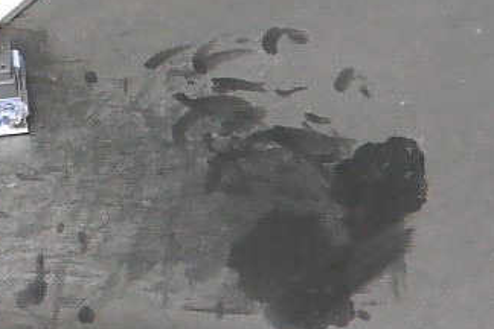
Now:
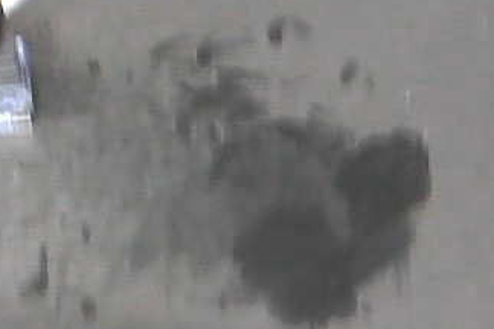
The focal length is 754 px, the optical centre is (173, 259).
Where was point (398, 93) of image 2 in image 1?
[393, 102]
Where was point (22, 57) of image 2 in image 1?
[19, 71]
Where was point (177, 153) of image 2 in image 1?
[173, 162]
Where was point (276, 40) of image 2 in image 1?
[272, 51]
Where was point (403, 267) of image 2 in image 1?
[400, 274]
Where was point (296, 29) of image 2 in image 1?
[291, 41]
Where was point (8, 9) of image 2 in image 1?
[5, 23]
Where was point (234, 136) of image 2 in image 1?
[230, 146]
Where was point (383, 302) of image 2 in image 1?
[380, 308]
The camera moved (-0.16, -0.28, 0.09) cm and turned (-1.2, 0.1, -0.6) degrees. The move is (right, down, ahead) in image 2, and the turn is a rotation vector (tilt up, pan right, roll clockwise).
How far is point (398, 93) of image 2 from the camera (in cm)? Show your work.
In image 1: (393, 102)
Lens distortion: small
Without the rotation = (393, 102) rotated by (1.2, -0.1, 0.6) degrees = (394, 88)
Shift in y = 88 - 93 = -5 px, too small to triangulate
Estimated depth ≈ 34.3 cm
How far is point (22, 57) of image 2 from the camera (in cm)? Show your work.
In image 1: (19, 71)
Lens distortion: small
Without the rotation = (19, 71) rotated by (1.2, -0.1, 0.6) degrees = (19, 52)
Shift in y = 52 - 57 = -5 px, too small to triangulate
Estimated depth ≈ 31.4 cm
